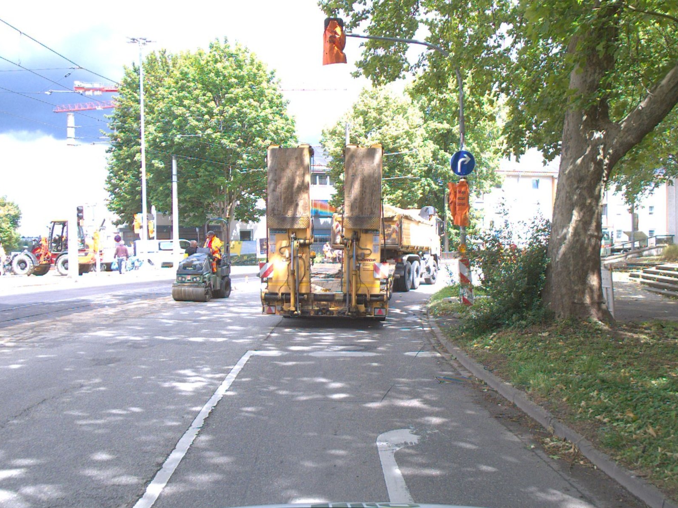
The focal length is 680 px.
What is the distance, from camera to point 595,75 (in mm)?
10301

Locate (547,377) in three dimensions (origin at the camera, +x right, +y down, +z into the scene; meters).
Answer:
(2.15, 1.22, 7.12)

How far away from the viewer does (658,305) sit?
15.7 meters

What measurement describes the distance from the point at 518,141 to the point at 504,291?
16.0 feet

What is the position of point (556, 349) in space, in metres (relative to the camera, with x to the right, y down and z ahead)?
(2.74, 1.15, 8.68)

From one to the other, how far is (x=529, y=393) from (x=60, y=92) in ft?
55.9

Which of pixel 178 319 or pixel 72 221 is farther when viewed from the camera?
pixel 72 221

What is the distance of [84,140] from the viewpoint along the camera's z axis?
2880 centimetres

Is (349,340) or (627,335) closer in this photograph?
(627,335)

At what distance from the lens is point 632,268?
26.2m

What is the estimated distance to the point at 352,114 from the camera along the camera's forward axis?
5604 cm

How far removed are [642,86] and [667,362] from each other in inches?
205

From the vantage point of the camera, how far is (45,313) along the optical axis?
16096 millimetres

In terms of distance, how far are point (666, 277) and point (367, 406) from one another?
55.0ft

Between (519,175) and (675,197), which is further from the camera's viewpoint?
(519,175)

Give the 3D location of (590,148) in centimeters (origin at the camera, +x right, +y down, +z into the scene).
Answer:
(361, -144, 985)

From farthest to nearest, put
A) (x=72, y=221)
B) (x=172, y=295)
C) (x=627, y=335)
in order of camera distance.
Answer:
(x=72, y=221), (x=172, y=295), (x=627, y=335)

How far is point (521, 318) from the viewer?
33.8 ft

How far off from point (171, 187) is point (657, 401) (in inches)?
1606

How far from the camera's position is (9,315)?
51.6 feet

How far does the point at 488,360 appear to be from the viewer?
8930 mm

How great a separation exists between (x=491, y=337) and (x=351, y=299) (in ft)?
12.0

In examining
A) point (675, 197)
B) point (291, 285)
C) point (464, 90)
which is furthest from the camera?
point (675, 197)
